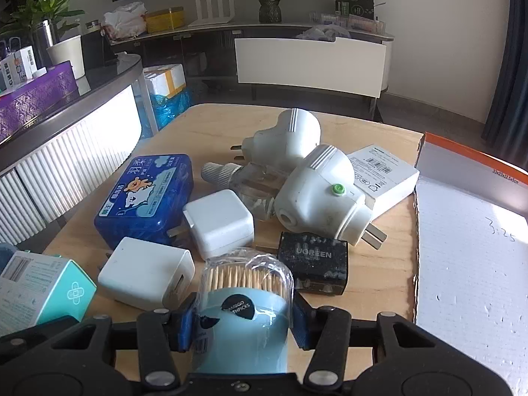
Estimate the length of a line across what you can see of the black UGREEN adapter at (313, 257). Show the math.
Real size: about 3.6 cm
Endpoints: (309, 292), (316, 235)
Size in pixels = sqrt((316 - 309)^2 + (292 - 235)^2) = 57 px
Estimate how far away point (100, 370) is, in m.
0.054
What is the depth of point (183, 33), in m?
1.039
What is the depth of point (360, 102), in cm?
126.1
